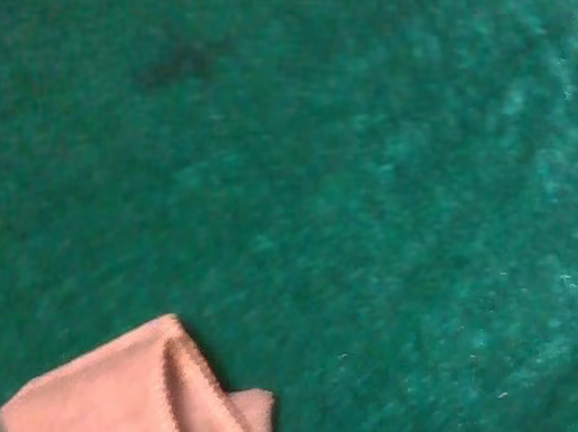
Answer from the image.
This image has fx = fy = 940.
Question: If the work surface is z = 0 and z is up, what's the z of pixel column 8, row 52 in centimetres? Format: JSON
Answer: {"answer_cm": 0.0}

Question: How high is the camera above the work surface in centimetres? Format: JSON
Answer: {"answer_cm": 39.8}

